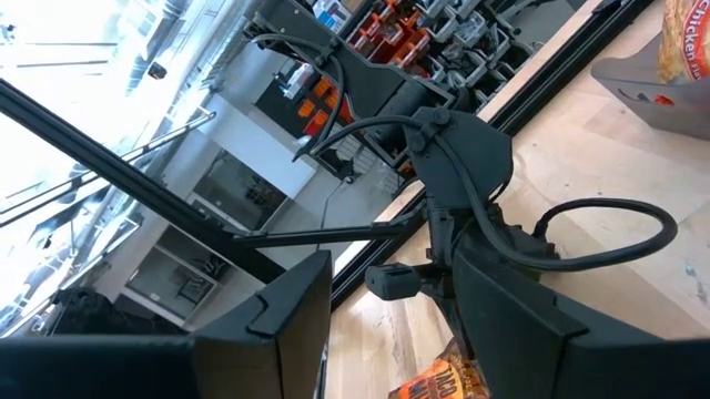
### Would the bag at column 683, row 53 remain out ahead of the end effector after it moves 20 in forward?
Nope.

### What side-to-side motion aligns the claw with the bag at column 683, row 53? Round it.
26 cm right.

